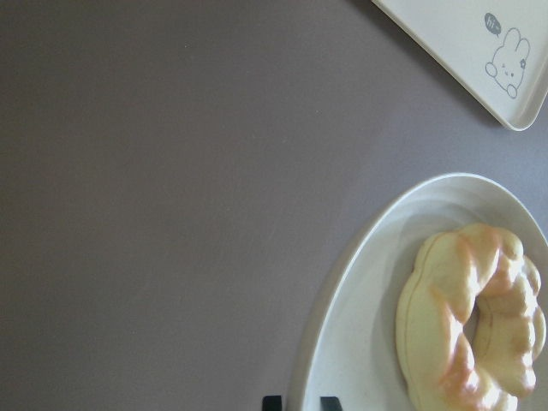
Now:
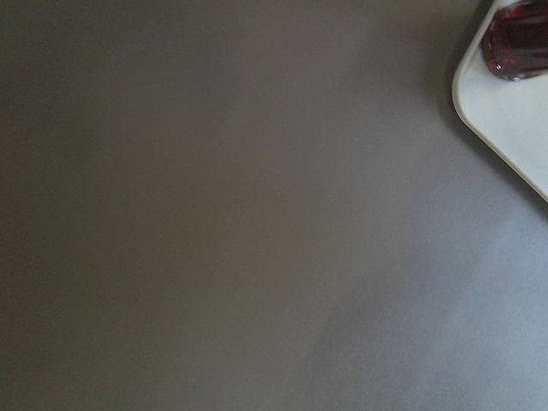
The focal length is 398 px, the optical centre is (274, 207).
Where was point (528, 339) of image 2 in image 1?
hidden
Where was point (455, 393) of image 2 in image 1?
hidden
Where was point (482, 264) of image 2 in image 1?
[420, 173]
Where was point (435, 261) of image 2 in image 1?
[368, 169]
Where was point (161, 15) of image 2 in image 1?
out of view
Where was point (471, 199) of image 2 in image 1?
[404, 103]
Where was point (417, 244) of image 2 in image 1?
[348, 151]
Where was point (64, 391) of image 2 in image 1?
out of view
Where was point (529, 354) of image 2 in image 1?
hidden
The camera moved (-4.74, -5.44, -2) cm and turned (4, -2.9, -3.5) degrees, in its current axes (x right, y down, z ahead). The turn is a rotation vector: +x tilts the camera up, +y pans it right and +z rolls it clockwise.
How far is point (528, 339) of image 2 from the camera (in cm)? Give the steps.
In image 1: hidden, so can't triangulate
Estimated depth ≈ 44.0 cm
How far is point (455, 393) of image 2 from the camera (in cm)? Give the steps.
In image 1: hidden, so can't triangulate
Estimated depth ≈ 40.3 cm
